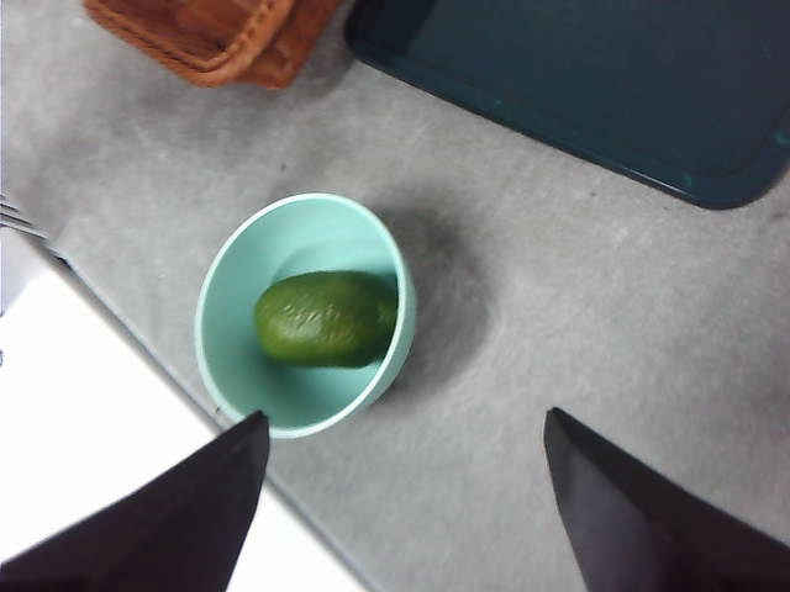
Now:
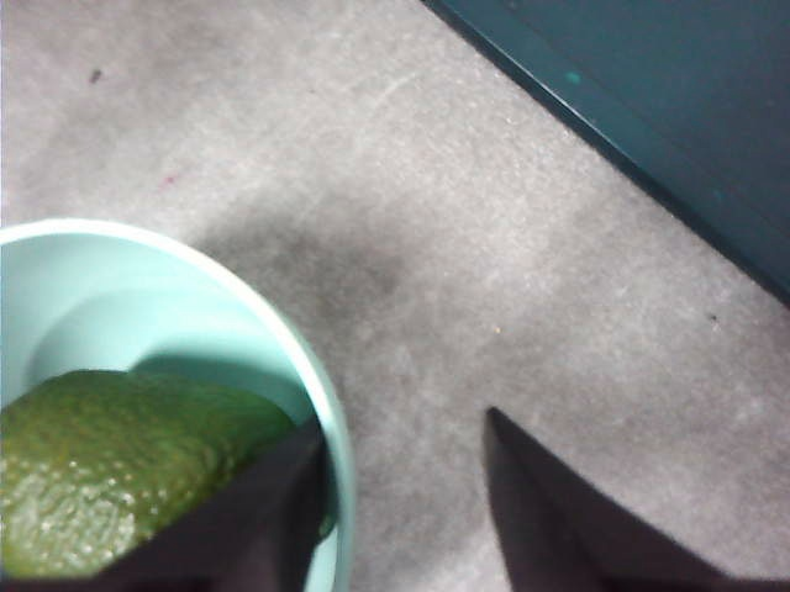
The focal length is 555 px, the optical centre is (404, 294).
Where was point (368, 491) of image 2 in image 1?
[433, 325]
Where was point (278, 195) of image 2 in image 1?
[371, 196]
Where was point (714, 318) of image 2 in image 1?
[593, 194]
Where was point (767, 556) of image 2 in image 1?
[648, 307]
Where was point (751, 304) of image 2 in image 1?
[611, 182]
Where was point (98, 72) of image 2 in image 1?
[284, 165]
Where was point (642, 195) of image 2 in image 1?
[545, 146]
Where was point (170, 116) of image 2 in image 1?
[319, 175]
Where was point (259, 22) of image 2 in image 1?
[354, 122]
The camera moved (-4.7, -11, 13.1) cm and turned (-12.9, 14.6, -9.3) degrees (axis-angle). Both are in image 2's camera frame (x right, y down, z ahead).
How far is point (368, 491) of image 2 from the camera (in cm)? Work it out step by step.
Same point in image 1: (433, 325)
Lens distortion: small
With the camera's turn undone = (433, 325) rotated by (12.9, -14.6, 9.3) degrees = (294, 191)
Parallax in y = 191 - 491 = -300 px
Pixels from centre = 191 - 294 = -103 px
Depth = (focal length · move down - pixels from centre · move ahead) / parallax = (555 · (-11) - (-103) · 13.1) / (-300) = (-6105 - (-1349.3)) / (-300) = -4755.7 / (-300) = 15.9 cm
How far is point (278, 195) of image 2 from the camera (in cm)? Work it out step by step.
Same point in image 1: (371, 196)
Lens distortion: small
With the camera's turn undone = (371, 196) rotated by (12.9, -14.6, 9.3) degrees = (246, 34)
Parallax in y = 34 - 195 = -161 px
Pixels from centre = 34 - 294 = -260 px
Depth = (focal length · move down - pixels from centre · move ahead) / parallax = (555 · (-11) - (-260) · 13.1) / (-161) = (-6105 - (-3406)) / (-161) = -2699 / (-161) = 16.8 cm
